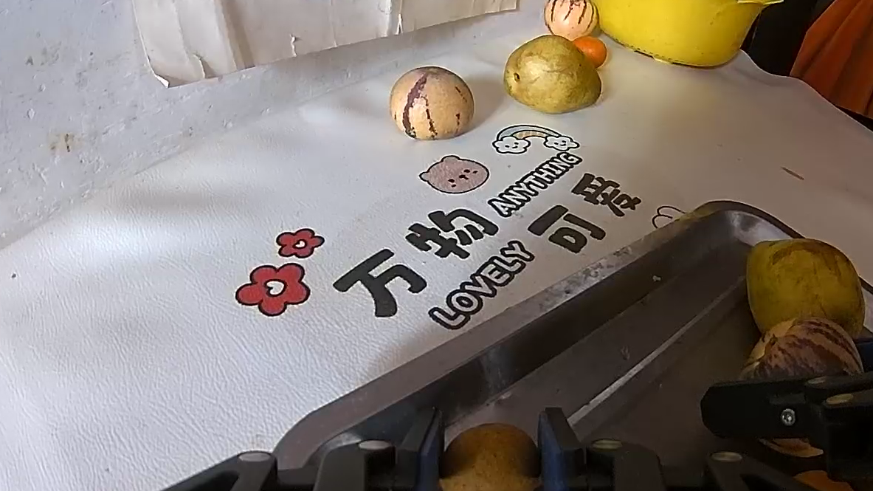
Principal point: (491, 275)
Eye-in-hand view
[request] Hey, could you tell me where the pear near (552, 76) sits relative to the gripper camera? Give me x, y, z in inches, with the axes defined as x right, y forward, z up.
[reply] (1.7, 13.4, 5.6)
